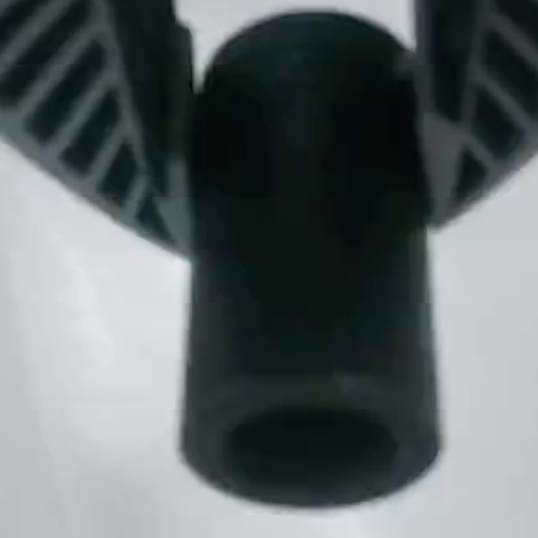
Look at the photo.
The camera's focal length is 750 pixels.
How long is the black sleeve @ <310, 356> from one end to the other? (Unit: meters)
0.080 m.
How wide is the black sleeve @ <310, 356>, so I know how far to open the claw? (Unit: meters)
0.037 m.
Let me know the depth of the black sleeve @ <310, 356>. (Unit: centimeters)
10.2 cm.
